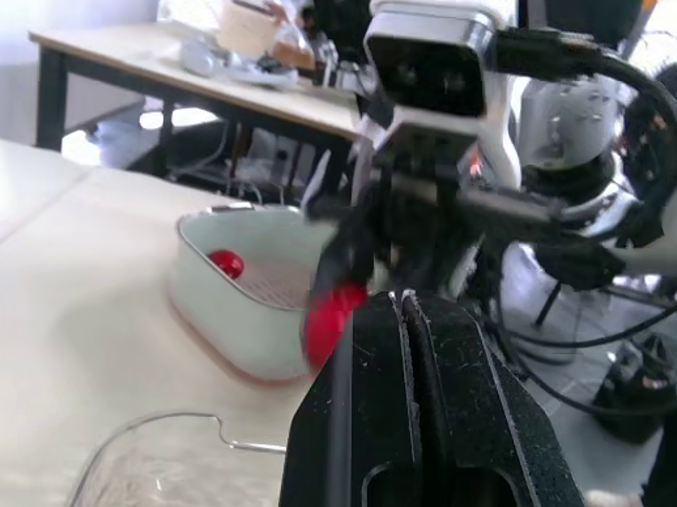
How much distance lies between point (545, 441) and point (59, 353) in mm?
359

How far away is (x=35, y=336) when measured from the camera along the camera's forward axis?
35.4 cm

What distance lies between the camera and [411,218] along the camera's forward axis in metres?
0.191

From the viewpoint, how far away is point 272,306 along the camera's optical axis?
33.8 centimetres

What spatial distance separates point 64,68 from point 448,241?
1185 millimetres

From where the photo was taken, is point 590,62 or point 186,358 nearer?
point 590,62

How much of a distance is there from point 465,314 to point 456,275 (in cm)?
11.7

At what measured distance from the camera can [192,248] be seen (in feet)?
1.221

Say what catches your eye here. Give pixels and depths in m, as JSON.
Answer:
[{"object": "colander", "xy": [247, 322], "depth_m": 0.348}]

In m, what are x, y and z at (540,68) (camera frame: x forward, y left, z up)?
(0.166, -0.066, 0.060)

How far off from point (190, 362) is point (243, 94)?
897mm

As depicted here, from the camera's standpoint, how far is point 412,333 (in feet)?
0.248

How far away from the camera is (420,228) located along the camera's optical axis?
0.624 feet

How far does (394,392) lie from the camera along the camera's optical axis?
6.3 cm

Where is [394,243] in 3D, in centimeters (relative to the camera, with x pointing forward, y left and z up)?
(19.4, -2.1, 0.4)

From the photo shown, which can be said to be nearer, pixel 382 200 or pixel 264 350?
pixel 382 200

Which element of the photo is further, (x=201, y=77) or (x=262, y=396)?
(x=201, y=77)

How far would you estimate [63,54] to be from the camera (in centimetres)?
109.9
